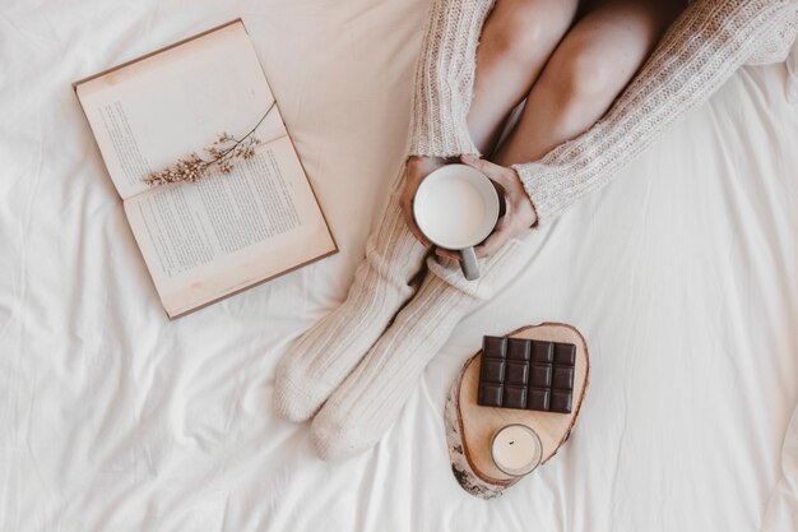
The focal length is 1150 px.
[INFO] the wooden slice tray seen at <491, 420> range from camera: 1209 mm
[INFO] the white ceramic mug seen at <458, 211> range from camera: 1134 mm
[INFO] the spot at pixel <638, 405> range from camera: 1223 mm
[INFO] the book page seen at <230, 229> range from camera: 1268 mm
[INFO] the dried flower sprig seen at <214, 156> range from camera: 1276 mm
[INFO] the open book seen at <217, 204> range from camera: 1271 mm
